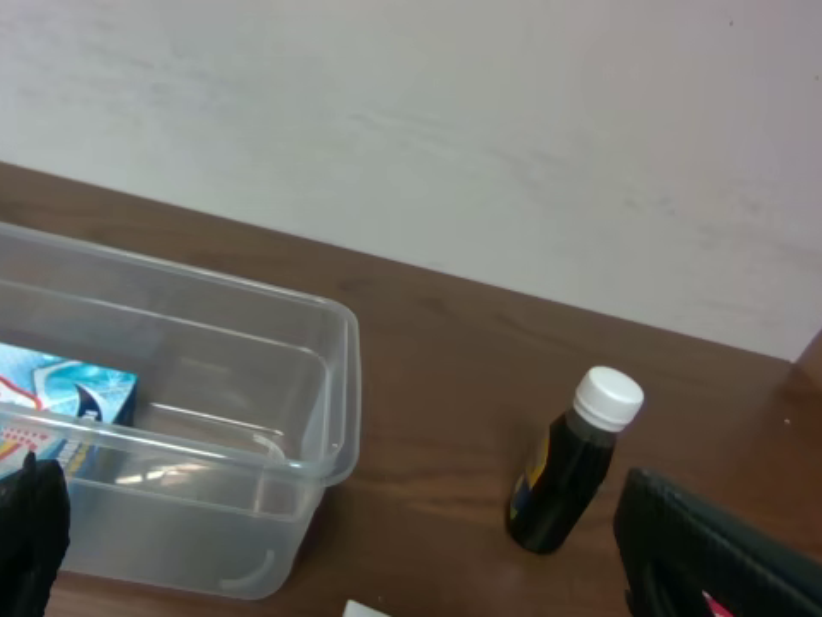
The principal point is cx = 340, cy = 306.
Q: Give the dark bottle's location relative to the fingertip point as (x, y, z) in centimeters; axes follow the camera with x right, y down, z forward.
A: [11.7, 6.2, 20.3]
